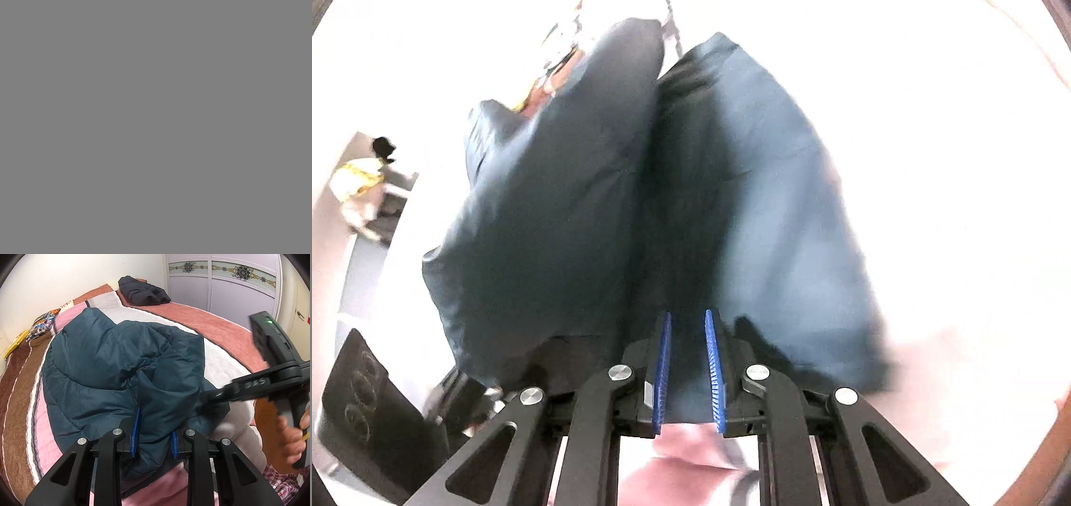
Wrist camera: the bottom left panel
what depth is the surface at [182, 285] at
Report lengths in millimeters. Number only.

1275

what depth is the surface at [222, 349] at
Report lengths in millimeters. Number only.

366

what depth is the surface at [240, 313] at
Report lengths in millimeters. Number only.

885

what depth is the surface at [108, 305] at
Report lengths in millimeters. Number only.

941

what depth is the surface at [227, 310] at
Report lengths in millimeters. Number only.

1000

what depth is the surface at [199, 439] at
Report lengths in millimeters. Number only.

69

